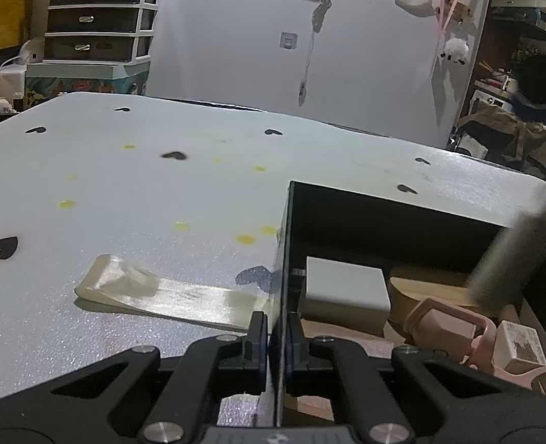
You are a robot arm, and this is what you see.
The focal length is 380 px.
- in the picture how much farther away the spot at (434,269) is than the spot at (58,316)
I need it in centimetres. Number only.
= 6.7
- in the picture how much farther away the spot at (398,74) is than the spot at (70,170)
I need it in centimetres. Number only.
= 88.1
- in the picture how much farther away the spot at (75,29) is than the spot at (97,415)
I need it in centimetres. Number only.
= 91.4
- What distance is there between the spot at (75,29) and the spot at (422,87)? I need it in centimetres. Number only.
= 120.4
- how far away is the spot at (422,87) from the camera in this shot
I need it in centimetres. Number only.
= 125.8
- how far away is the spot at (70,170) from the spot at (398,74)
I need it in centimetres. Number only.
= 119.8
- How far does the spot at (434,269) sit from the spot at (97,415)? I need it in centimetres. Number only.
= 25.1
